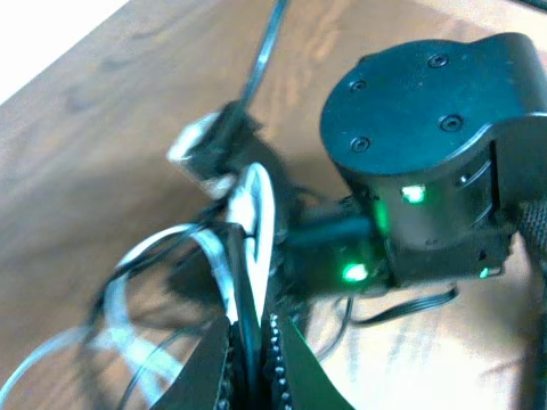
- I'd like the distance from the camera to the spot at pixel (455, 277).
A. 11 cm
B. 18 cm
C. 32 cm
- B
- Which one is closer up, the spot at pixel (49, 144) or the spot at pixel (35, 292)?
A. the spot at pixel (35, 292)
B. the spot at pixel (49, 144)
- A
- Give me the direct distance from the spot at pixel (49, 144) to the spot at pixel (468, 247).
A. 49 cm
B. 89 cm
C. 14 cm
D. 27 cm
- A
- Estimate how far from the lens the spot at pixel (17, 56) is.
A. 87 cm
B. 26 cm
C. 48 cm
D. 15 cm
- C
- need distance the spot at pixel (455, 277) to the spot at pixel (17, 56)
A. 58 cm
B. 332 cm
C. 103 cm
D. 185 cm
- A
